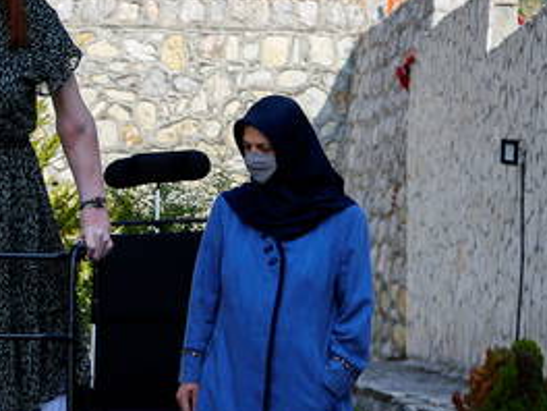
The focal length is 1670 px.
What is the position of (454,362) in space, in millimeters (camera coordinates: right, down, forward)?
(1749, 1511, 16200)

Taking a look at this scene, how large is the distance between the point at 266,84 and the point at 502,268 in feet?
19.4

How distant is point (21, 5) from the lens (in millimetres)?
5013

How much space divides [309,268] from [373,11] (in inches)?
595

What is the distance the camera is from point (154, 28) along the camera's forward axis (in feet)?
64.1

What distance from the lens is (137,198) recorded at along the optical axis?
13.6 meters

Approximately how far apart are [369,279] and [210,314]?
1.71 feet

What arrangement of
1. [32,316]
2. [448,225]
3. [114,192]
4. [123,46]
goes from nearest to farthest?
[32,316] < [114,192] < [448,225] < [123,46]

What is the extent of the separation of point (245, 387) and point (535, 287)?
8.62 meters

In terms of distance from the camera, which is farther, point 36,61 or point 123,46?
point 123,46

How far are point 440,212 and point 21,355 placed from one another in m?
12.1

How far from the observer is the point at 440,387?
13901mm

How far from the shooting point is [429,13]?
17.2 m

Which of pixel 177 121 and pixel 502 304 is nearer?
pixel 502 304

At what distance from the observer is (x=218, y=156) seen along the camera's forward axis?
63.8ft

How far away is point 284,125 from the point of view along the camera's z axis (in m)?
5.18

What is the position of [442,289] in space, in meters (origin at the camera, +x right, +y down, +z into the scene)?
(1.67, 0.83, 16.67)

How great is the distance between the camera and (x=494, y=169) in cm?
1494

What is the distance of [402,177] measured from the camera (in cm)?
1836

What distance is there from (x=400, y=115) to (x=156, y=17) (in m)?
3.24

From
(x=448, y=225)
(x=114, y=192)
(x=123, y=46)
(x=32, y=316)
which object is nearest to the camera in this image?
(x=32, y=316)

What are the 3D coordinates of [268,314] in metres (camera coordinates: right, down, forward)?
(-0.02, 0.33, 5.14)

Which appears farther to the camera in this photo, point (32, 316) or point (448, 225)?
point (448, 225)
